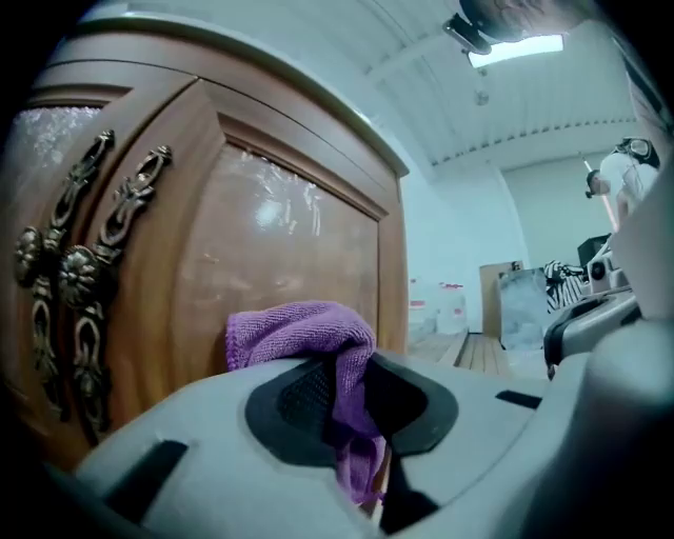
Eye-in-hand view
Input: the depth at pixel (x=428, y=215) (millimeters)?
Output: 2525 mm
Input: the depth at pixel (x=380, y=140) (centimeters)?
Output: 19.3 cm
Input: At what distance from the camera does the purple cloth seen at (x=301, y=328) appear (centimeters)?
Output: 8.3 cm
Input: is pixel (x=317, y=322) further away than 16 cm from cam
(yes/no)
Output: no
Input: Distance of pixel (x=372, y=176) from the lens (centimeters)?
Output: 18.6 cm
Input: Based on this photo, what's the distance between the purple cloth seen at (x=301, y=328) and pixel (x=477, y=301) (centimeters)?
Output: 259.7 cm
